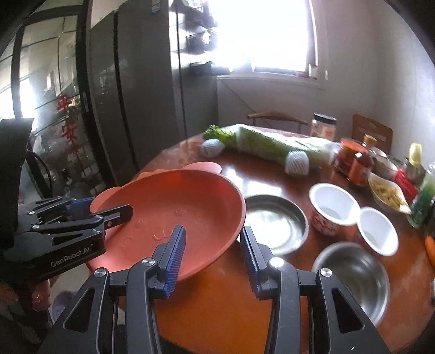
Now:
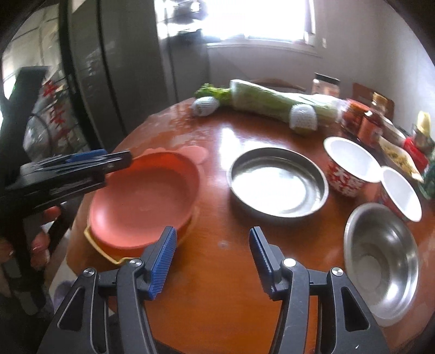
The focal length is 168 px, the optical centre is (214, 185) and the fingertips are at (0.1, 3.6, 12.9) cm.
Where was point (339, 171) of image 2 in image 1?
[319, 216]
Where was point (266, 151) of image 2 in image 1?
[260, 198]
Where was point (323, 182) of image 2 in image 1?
[305, 225]
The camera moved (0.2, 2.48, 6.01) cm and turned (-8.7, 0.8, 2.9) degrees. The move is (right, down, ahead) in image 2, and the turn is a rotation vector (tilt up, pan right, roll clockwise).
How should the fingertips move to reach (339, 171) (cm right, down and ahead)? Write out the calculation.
Match in image 1: (319, 216)
Lens distortion: too large to triangulate
Estimated depth ≈ 18.0 cm
Right of the camera ≈ 16.8 cm
Down from the camera ≈ -1.9 cm
From the fingertips = (right, down, depth) - fingertips = (16.8, -1.9, 18.0) - (0.1, 3.6, 12.9) = (16.7, -5.5, 5.1) cm
Would closing now pinch that exact spot? no
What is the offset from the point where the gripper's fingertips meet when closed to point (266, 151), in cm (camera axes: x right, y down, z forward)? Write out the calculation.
Match in image 1: (260, 198)
Lens distortion: too large to triangulate
Estimated depth ≈ 25.7 cm
Right of the camera ≈ 8.3 cm
Down from the camera ≈ -5.5 cm
From the fingertips = (right, down, depth) - fingertips = (8.3, -5.5, 25.7) - (0.1, 3.6, 12.9) = (8.2, -9.1, 12.8) cm
Would closing now pinch that exact spot? no
